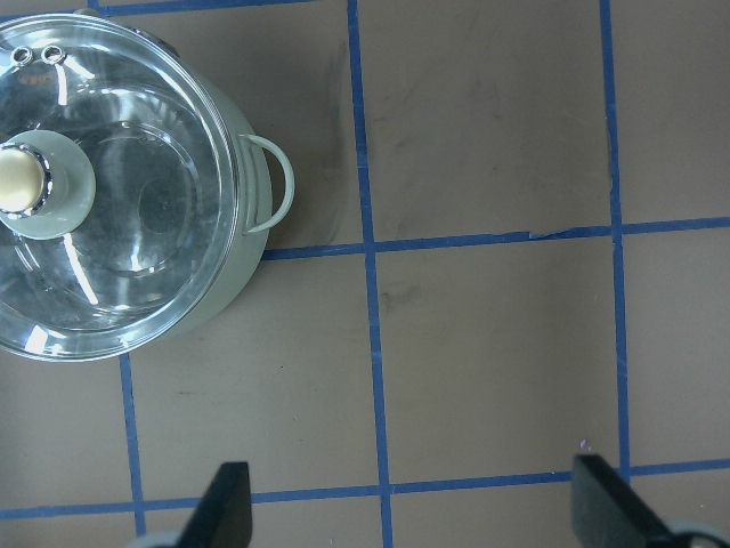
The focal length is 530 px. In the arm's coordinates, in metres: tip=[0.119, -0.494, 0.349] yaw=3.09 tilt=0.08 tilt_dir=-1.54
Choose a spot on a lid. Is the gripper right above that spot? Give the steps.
Lid: pixel (120, 196)
Going straight down, the gripper lands at: (384, 330)
Gap right in the picture ≈ -0.225 m
Gap up in the picture ≈ 0.126 m
Picture right, in the arm's axes = (cos(yaw), sin(yaw)) = (cos(3.09), sin(3.09)) = (-0.999, 0.052)
Picture up, in the arm's axes = (-sin(yaw), cos(yaw)) = (-0.052, -0.999)
Move = gap right · picture right + gap up · picture up = -0.225 · (-0.999, 0.052) + 0.126 · (-0.052, -0.999) = (0.218, -0.138) m
New position = tip + move = (0.119, -0.494) + (0.218, -0.138) = (0.337, -0.632) m
Length of the move = √(0.218² + (-0.138)²) = 0.258 m
Lined up (within 0.02 m)? 0.258 ≥ 0.02, so no
